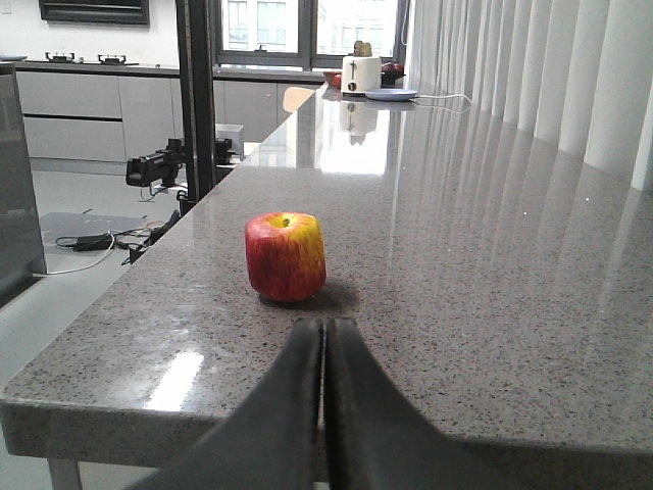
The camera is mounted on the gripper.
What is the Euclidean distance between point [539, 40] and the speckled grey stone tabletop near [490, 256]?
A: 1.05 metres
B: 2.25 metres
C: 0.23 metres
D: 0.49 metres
A
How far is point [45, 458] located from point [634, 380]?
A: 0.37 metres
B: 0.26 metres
A
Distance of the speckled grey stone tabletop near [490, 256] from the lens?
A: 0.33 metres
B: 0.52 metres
B
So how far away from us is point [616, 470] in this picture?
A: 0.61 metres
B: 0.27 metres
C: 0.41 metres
B
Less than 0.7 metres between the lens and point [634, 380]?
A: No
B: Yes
B
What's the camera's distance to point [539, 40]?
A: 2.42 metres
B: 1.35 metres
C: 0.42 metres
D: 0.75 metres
B
